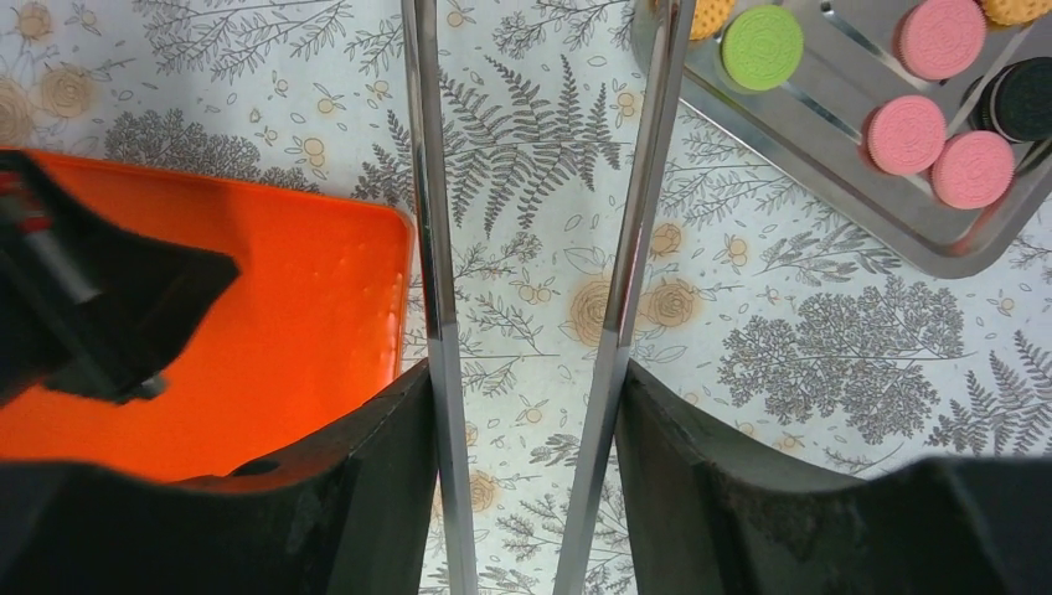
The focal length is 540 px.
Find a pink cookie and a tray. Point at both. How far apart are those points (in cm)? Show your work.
Pink cookie: pixel (973, 172), depth ≈ 31.1 cm
Tray: pixel (798, 123), depth ≈ 31.2 cm
Offset in the image plane ≈ 10.7 cm
Depth offset = 31.2 - 31.1 = 0.1 cm
Straight-line distance = √(offset in the image plane² + depth offset²) = √(10.7² + 0.1²) = 10.7 cm
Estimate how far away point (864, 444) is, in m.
0.343
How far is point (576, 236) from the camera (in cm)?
32.0
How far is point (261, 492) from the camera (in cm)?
5.3
